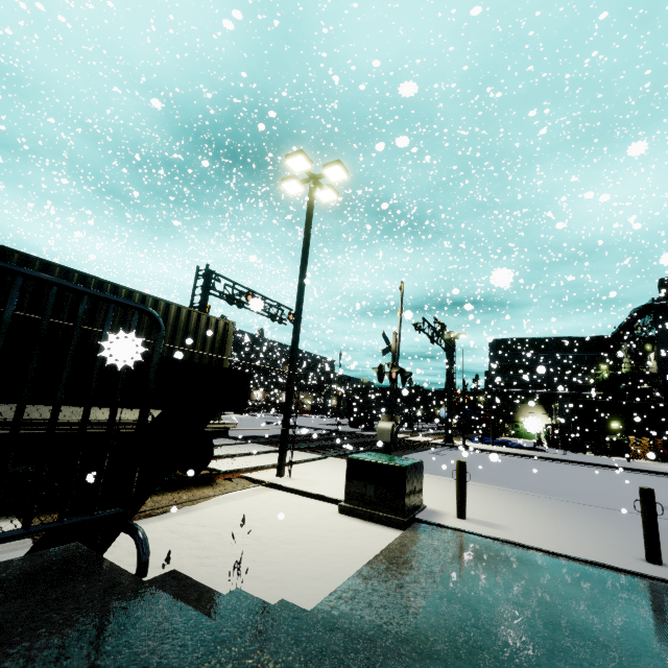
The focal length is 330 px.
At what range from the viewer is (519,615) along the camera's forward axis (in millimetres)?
3812

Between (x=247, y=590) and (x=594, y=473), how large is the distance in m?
21.7

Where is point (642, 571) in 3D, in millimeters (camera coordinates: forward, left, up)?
(5176, -4780, -3680)

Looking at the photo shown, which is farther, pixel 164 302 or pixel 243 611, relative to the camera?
pixel 164 302

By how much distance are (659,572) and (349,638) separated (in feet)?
20.1

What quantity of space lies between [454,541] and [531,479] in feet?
36.6

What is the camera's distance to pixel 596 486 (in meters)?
14.1

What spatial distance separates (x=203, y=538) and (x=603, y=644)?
5.23 metres

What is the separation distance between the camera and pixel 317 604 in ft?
12.2

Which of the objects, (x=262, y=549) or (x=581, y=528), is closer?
(x=262, y=549)

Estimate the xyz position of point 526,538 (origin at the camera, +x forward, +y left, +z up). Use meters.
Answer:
(6.23, -3.59, -3.81)

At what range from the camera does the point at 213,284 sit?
18406 mm

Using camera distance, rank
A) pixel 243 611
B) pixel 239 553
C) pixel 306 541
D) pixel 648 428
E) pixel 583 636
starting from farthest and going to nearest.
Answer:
pixel 648 428
pixel 306 541
pixel 239 553
pixel 583 636
pixel 243 611

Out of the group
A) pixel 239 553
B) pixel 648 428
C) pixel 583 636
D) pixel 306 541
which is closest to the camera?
pixel 583 636

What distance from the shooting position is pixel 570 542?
20.4ft

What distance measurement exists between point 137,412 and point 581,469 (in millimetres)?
23835

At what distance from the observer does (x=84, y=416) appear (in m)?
1.22

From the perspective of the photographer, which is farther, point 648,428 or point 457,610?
point 648,428

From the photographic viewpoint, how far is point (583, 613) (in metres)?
3.97

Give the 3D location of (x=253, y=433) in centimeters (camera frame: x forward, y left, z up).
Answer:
(2384, 577, -712)

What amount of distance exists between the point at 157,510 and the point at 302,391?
238 feet

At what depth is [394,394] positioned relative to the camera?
1270 cm

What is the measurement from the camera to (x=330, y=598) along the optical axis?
386 centimetres
